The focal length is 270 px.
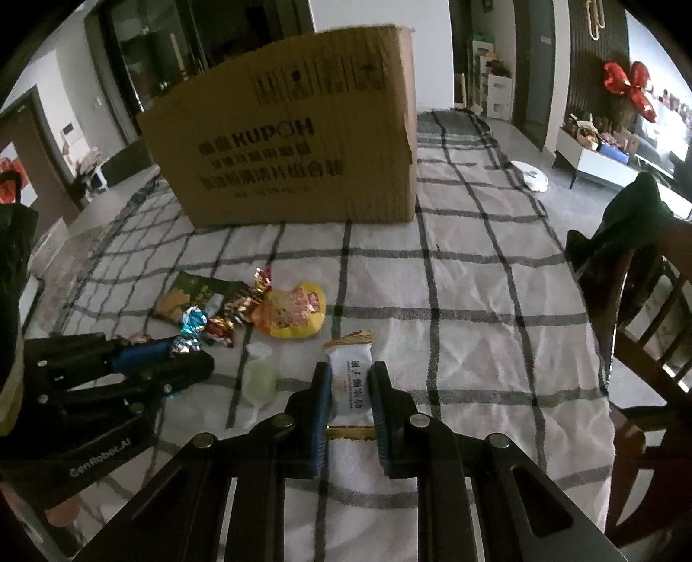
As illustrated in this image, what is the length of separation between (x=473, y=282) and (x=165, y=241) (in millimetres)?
323

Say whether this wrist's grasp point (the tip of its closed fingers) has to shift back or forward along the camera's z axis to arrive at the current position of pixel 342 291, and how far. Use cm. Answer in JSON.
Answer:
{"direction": "forward", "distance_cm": 4.5}

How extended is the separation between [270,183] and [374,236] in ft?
0.303

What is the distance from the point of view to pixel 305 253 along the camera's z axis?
201mm

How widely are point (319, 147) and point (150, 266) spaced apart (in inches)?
8.96

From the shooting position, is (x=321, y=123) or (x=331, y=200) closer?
(x=321, y=123)

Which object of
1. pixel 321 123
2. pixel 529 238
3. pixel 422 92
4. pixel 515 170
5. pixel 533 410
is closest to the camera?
pixel 533 410

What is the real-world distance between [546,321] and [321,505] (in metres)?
0.165

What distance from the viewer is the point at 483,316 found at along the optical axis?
146 mm

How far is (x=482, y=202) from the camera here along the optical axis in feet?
0.689

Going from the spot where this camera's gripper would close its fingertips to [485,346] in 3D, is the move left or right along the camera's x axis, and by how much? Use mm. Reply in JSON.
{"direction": "right", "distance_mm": 75}

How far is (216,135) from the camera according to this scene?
0.154m

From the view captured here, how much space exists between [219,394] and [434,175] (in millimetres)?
269

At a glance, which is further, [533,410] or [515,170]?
[515,170]

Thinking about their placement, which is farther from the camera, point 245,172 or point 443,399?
point 245,172

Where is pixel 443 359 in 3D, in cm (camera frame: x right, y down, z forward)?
(5.0, 3.3, 13.6)

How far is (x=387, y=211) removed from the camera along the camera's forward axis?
193 millimetres

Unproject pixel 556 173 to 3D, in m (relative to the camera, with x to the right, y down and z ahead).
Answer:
(1.672, -1.007, 1.501)

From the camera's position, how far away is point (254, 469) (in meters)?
0.053

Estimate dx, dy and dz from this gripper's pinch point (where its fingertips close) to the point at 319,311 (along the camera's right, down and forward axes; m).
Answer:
(-0.019, -0.028, 0.026)

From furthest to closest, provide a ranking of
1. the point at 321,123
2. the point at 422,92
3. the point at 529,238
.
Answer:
1. the point at 422,92
2. the point at 529,238
3. the point at 321,123

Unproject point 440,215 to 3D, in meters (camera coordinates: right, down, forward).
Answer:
(0.075, -0.069, 0.206)

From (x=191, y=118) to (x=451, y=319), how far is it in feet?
0.766

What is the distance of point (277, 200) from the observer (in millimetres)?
204

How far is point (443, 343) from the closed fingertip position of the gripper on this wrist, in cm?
5.4

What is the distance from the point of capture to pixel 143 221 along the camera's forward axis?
0.320 metres

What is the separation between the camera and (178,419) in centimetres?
13.3
